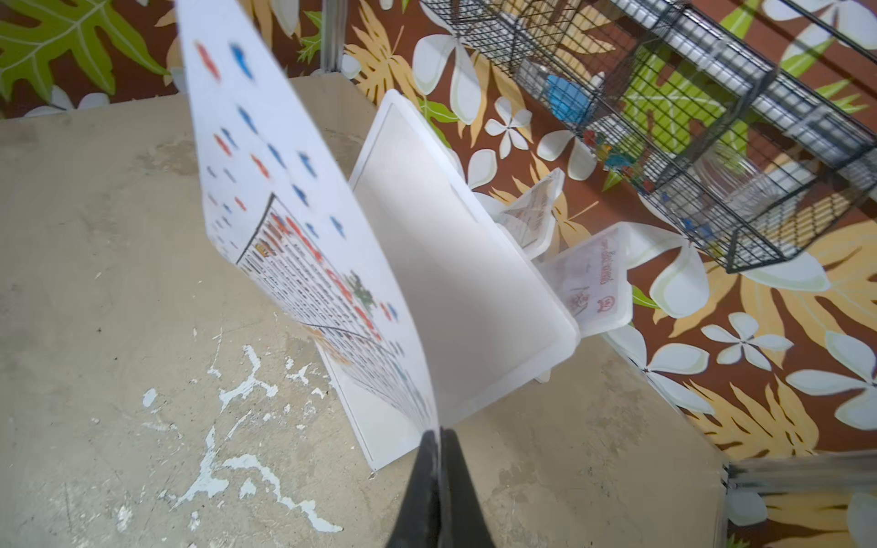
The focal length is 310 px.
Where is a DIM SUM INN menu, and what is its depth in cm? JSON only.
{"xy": [351, 269], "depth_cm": 8.9}
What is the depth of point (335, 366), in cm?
40.7
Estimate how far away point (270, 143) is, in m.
0.07
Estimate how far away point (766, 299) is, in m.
0.44
